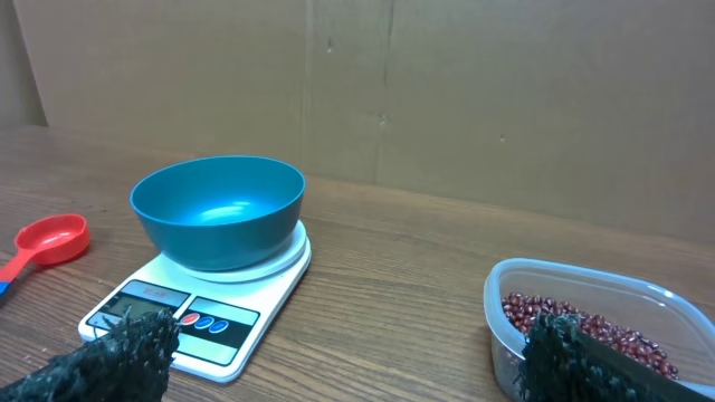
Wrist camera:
Vertical direction of the white scale at (x=225, y=305) from the blue bowl at (x=217, y=204) in the frame: down
From the jaws, the white scale at (x=225, y=305) is off to the left as seen in the photo.
The gripper backs away from the blue bowl at (x=217, y=204) by moving to the right.
